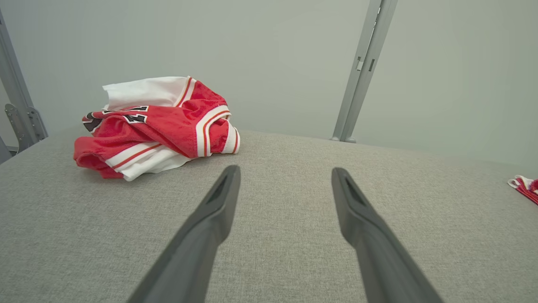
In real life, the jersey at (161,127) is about 19.6 cm long.
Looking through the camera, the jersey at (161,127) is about 26.2 cm away.
